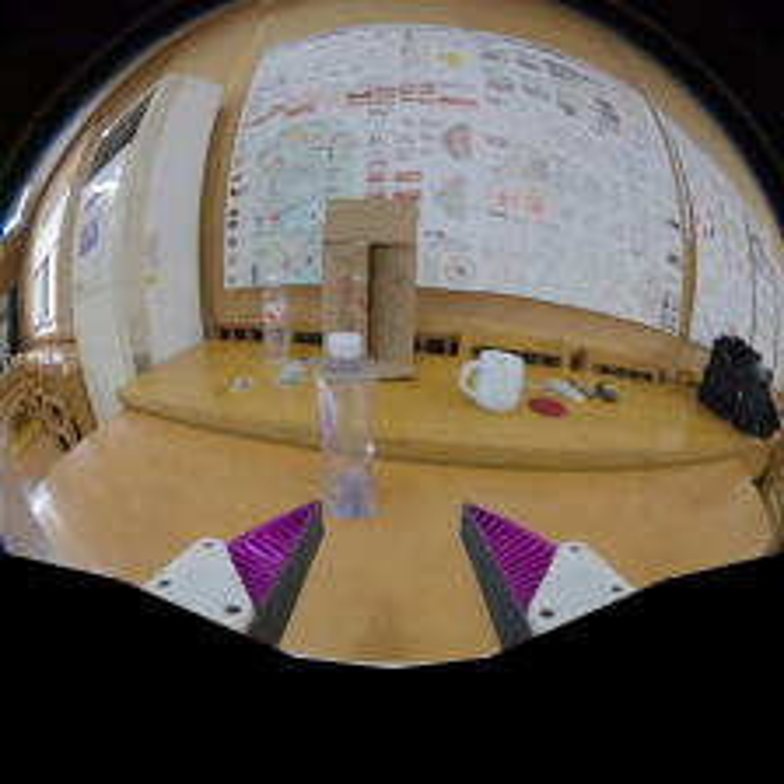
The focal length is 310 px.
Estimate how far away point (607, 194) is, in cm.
61.7
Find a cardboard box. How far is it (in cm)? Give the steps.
Location: (369, 264)
Opposite edges: (323, 288), (414, 288)
Size in pixels = 414 − 323 = 91 px
Real size ≈ 21.5 cm
Distance from the camera = focal length × real size ÷ size in pixels = 310 × 21.5 ÷ 91 = 73.2 cm
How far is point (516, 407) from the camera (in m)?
0.586
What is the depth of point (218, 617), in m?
0.055
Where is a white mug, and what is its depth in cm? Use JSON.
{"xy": [498, 372], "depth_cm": 52.2}
